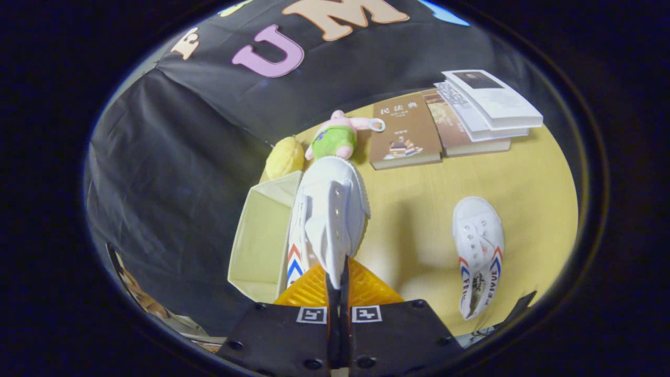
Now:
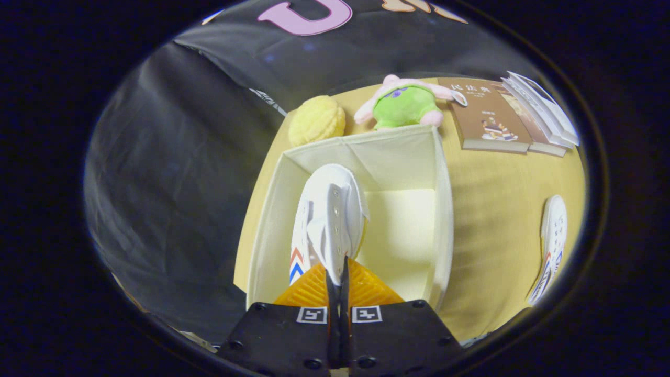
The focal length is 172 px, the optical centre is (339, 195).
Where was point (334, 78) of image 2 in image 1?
[303, 116]
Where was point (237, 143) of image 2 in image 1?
[236, 174]
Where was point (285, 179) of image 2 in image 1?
[252, 203]
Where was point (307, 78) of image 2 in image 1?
[283, 117]
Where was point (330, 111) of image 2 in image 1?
[288, 152]
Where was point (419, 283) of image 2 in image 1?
hidden
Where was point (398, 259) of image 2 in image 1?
hidden
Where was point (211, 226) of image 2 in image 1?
[218, 238]
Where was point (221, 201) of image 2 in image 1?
[226, 220]
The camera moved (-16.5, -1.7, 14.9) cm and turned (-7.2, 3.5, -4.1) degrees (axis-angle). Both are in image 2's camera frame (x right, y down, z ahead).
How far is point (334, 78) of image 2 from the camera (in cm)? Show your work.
In image 1: (303, 116)
Lens distortion: too large to triangulate
Depth by eye ≈ 53.8 cm
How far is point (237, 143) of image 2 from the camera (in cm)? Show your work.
In image 1: (236, 174)
Lens distortion: too large to triangulate
Depth by eye ≈ 60.5 cm
